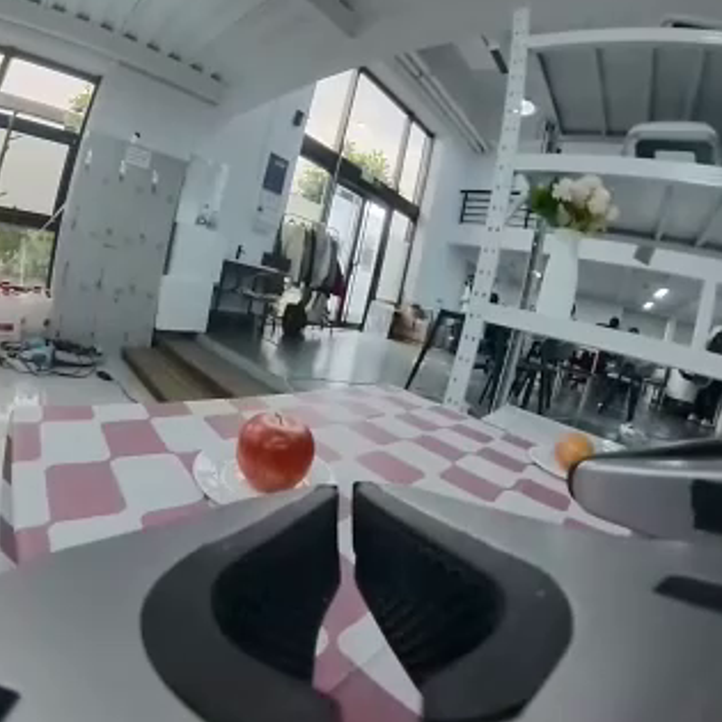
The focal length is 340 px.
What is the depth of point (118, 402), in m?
1.871
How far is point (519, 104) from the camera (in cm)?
84.4
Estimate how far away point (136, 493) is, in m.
0.270
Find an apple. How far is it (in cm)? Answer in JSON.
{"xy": [276, 448], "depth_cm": 32.0}
